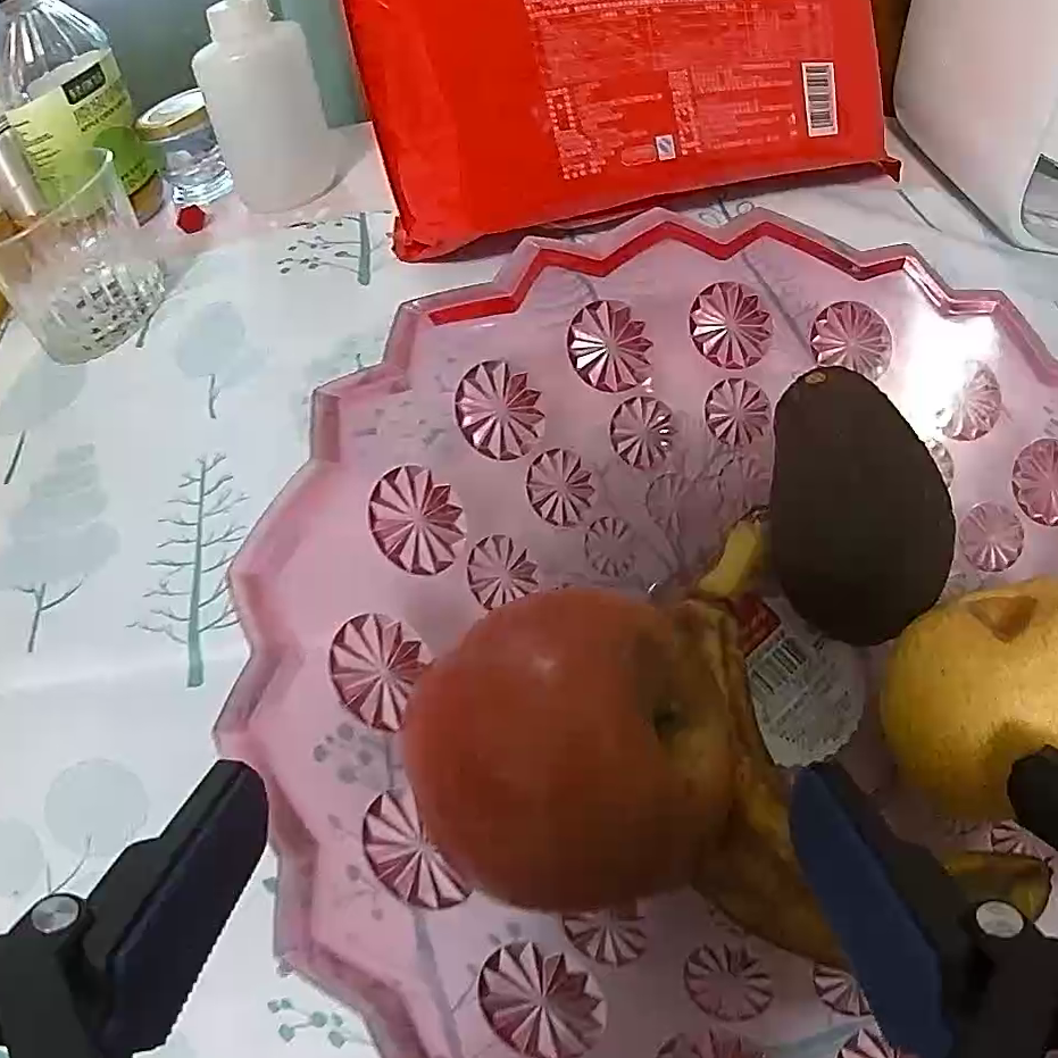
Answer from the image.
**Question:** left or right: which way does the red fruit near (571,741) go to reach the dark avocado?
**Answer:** right

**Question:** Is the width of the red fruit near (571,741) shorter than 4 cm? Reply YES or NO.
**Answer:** NO

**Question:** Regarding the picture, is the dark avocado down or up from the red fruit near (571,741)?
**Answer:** up

